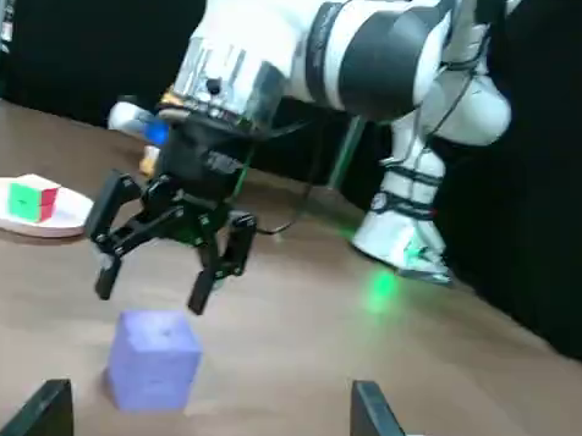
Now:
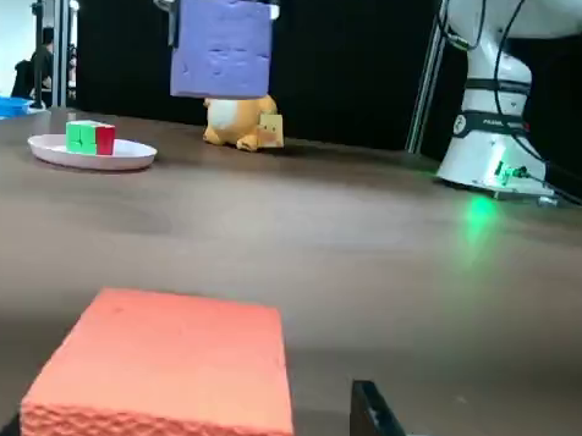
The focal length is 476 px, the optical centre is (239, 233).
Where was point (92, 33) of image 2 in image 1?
[31, 23]
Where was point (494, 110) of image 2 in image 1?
[409, 196]
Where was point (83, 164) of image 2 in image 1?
[25, 230]
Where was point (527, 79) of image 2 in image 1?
[440, 174]
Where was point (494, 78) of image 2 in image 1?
[414, 169]
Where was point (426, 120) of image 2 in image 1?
[349, 163]
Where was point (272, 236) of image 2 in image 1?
[210, 358]
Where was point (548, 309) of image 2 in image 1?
out of view
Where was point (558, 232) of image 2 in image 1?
[444, 334]
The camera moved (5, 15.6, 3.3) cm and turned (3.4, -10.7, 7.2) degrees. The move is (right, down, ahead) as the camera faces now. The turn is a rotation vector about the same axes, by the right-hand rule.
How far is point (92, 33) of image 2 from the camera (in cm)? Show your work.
In image 1: (31, 23)
Lens distortion: small
Corrected for the turn = (31, 23) rotated by (-3.4, 10.7, -7.2) degrees = (113, 88)
Shift in y = 88 - 33 = 55 px
Pixels from centre = 88 - 233 = -145 px
Depth = (focal length · move down - pixels from centre · move ahead) / shift = (476 · 15.6 - (-145) · 3.3) / 55 = (7425.6 - (-478.5)) / 55 = 7904.1 / 55 = 143.7 cm
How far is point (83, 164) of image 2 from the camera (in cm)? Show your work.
In image 1: (25, 230)
Lens distortion: small
Corrected for the turn = (25, 230) rotated by (-3.4, 10.7, -7.2) degrees = (127, 277)
Shift in y = 277 - 164 = 113 px
Pixels from centre = 277 - 233 = 44 px
Depth = (focal length · move down - pixels from centre · move ahead) / shift = (476 · 15.6 - 44 · 3.3) / 113 = (7425.6 - 145.2) / 113 = 7280.4 / 113 = 64.4 cm
